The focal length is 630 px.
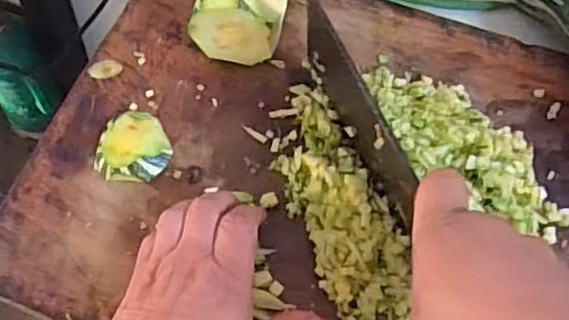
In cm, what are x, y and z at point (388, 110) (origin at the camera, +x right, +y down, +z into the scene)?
(6.7, -3.2, 41.5)

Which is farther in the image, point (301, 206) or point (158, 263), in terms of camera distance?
point (301, 206)

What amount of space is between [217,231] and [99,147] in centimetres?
11.3

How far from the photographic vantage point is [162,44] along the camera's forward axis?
454 millimetres

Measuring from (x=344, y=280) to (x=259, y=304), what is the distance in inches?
2.09

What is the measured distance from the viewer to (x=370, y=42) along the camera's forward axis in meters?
0.479

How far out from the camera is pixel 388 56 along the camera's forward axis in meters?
0.475

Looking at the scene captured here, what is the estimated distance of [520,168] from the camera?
1.400 feet

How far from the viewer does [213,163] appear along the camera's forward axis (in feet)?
1.382

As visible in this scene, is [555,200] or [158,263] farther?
[555,200]

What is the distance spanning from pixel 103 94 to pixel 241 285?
0.176 m

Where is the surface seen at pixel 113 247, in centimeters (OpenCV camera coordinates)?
(-10.8, 5.5, 39.1)

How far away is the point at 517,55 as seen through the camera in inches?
18.97

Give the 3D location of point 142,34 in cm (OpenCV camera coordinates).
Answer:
(-10.6, -9.3, 45.6)

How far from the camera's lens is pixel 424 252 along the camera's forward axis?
0.293 meters

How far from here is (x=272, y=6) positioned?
0.418 metres

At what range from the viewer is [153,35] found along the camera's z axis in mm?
454

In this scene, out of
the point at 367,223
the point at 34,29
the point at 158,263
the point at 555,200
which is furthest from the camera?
the point at 34,29

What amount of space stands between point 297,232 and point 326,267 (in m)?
0.031

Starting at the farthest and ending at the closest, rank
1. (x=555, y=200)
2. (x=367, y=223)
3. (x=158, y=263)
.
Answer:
1. (x=555, y=200)
2. (x=367, y=223)
3. (x=158, y=263)

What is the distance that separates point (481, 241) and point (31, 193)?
0.275m
